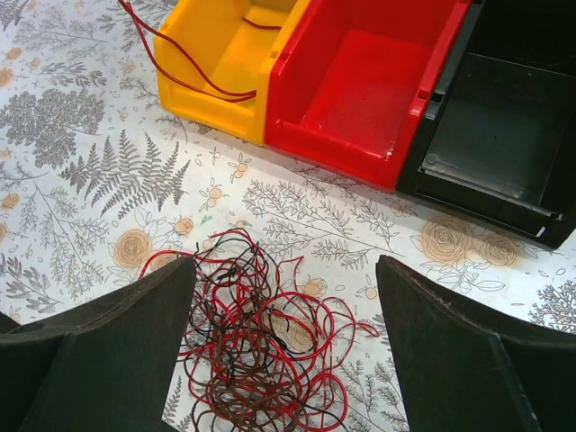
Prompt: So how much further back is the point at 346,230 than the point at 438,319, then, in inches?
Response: 8.7

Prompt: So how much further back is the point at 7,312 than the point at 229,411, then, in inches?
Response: 3.0

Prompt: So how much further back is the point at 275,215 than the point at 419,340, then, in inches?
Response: 8.9

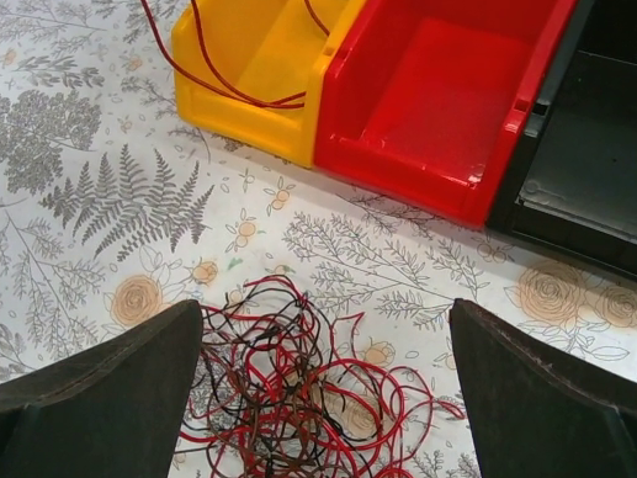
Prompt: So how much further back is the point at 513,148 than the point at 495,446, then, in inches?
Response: 6.2

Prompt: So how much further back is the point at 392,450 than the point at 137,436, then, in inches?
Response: 7.2

